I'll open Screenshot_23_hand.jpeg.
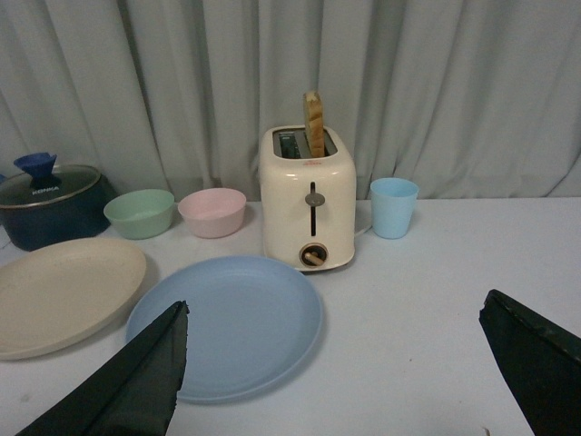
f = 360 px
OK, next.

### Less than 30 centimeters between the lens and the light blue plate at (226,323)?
No.

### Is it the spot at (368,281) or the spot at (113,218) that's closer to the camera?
spot at (368,281)

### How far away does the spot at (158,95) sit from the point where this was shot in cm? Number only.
60.0

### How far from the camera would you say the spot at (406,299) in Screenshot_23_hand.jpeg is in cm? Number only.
47.7

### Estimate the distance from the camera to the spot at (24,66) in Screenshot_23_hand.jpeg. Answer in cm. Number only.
58.2

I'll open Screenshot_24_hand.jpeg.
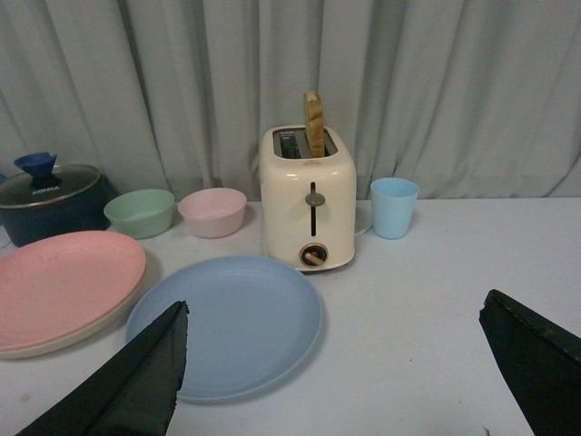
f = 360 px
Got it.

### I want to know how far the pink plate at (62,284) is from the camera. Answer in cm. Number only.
51.3

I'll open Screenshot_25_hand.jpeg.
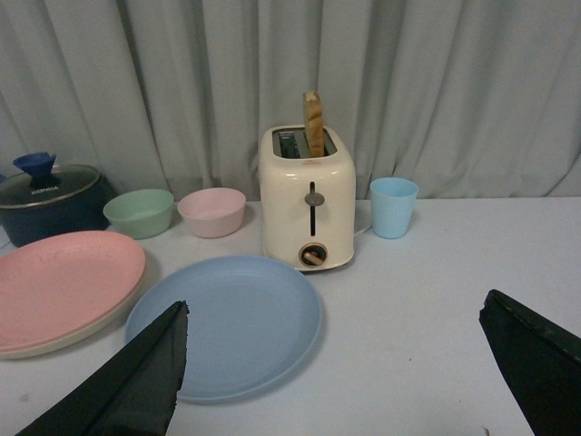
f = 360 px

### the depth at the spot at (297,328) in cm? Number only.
42.6

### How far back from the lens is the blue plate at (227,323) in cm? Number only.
44.1

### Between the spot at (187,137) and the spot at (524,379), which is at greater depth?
spot at (187,137)

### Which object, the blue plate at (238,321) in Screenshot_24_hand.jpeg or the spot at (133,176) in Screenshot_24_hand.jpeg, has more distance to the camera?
spot at (133,176) in Screenshot_24_hand.jpeg

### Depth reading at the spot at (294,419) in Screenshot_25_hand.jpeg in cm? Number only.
33.9

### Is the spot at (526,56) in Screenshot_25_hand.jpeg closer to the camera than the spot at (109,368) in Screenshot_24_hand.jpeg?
No.

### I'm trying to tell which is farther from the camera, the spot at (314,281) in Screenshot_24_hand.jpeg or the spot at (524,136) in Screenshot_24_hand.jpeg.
spot at (524,136) in Screenshot_24_hand.jpeg

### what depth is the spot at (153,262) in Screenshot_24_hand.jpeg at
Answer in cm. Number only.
56.4

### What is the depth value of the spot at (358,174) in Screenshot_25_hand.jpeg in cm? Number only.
68.2

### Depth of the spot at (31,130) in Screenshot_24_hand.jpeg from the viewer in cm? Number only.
63.7

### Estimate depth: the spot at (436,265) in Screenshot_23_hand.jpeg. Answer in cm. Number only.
53.9

